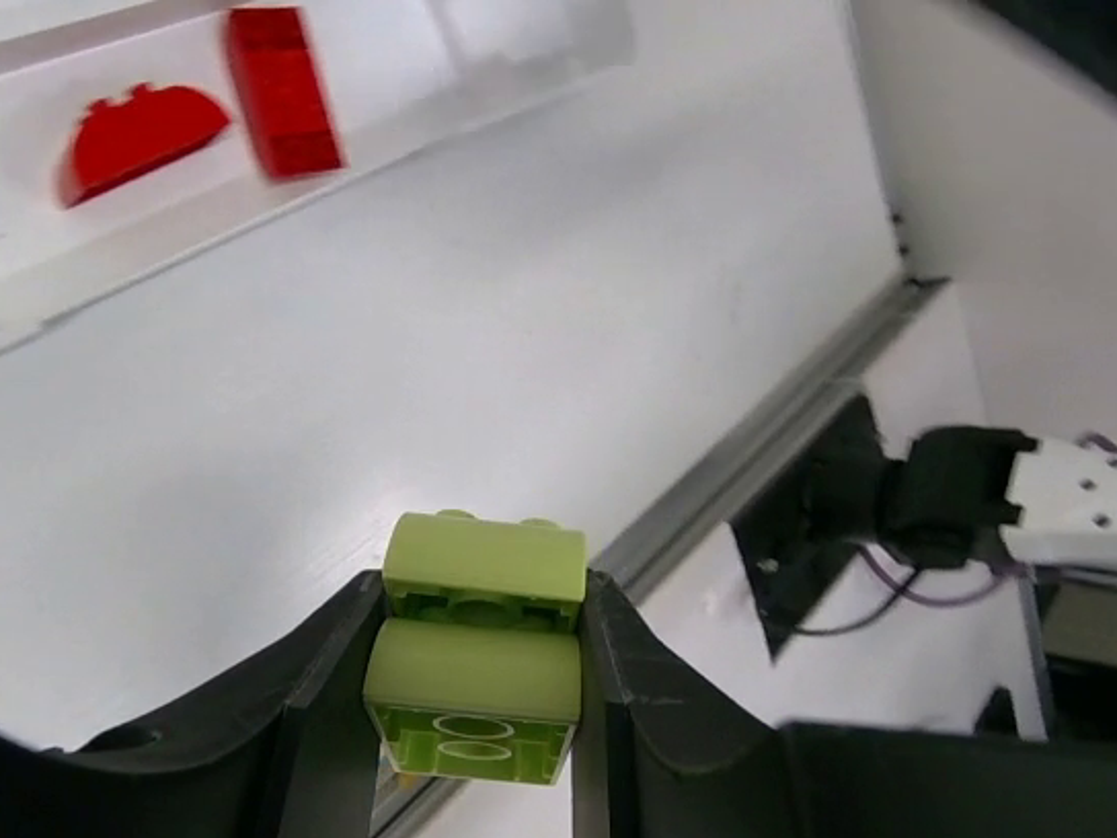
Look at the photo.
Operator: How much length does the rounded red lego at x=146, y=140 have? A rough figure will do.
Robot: 6 centimeters.
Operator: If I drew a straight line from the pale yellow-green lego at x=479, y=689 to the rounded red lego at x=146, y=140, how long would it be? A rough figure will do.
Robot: 25 centimeters.
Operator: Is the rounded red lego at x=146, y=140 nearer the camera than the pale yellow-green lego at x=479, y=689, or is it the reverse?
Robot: The pale yellow-green lego.
